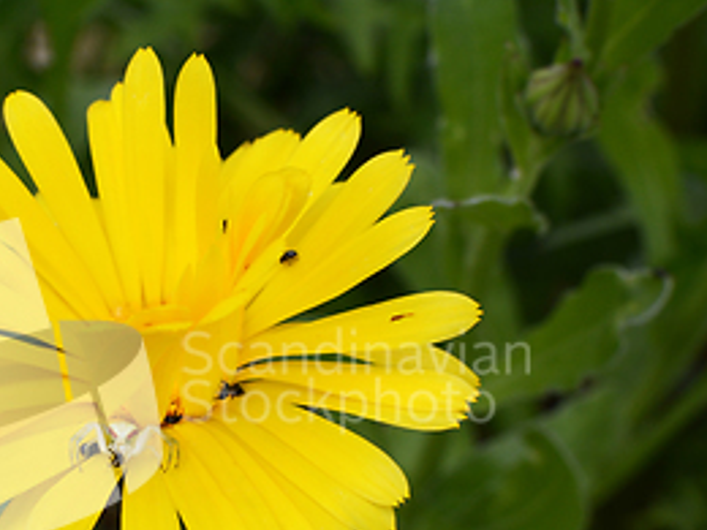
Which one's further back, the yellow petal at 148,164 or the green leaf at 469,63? Looks like the green leaf.
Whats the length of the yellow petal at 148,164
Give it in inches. About 1.0 inches.
